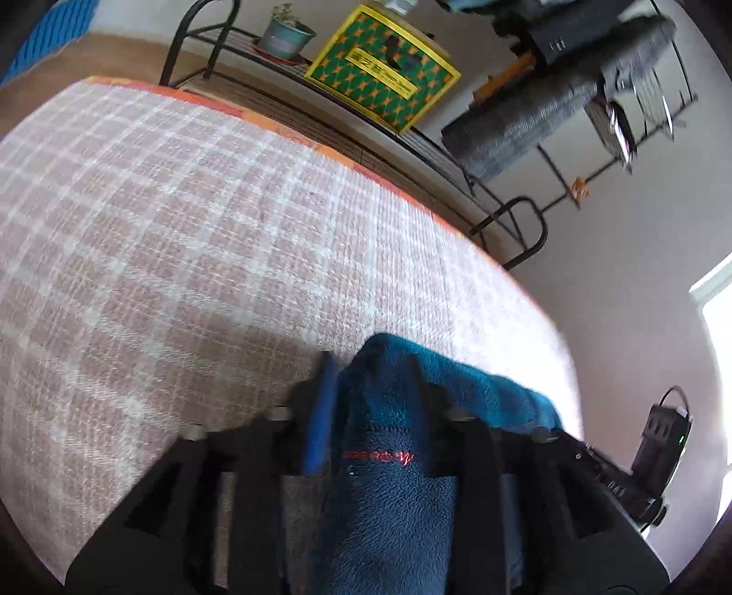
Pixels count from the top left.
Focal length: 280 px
Along the camera's viewing axis, the spot at pixel (278, 419) is 73 millimeters out.
By my estimate, the spot at pixel (173, 126) is 187 millimeters from the camera.
Checking the spot at pixel (280, 170) against the spot at pixel (415, 174), the farther from the camera turns out to be the spot at pixel (415, 174).
The spot at pixel (567, 175) lies at roughly 1122 millimeters from the camera.
In the real scene, the spot at pixel (278, 419) and the spot at pixel (567, 175) are separated by 1640 millimeters, point to point.
